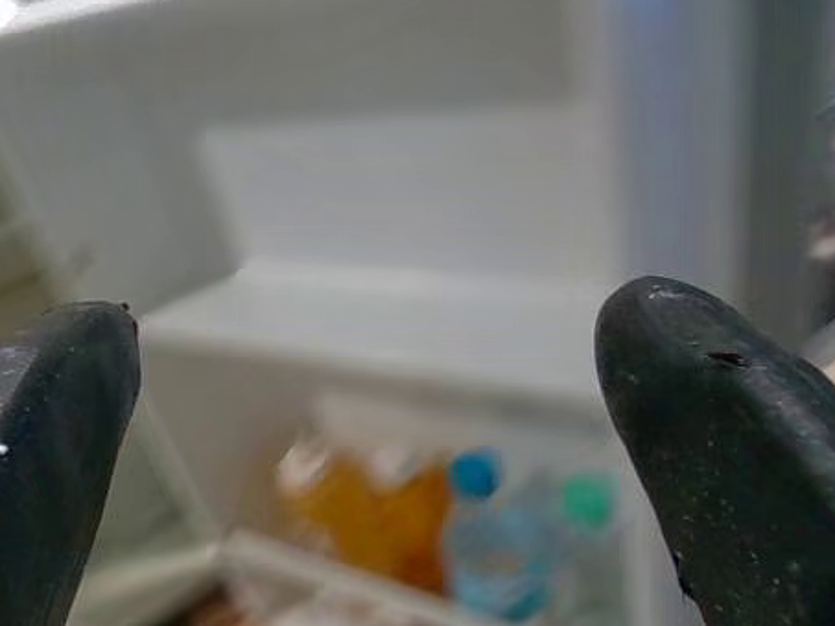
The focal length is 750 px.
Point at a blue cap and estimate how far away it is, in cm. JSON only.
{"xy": [474, 474], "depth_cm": 48.0}
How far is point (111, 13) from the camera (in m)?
0.355
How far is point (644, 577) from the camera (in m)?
0.393
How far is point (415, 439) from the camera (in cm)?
52.1
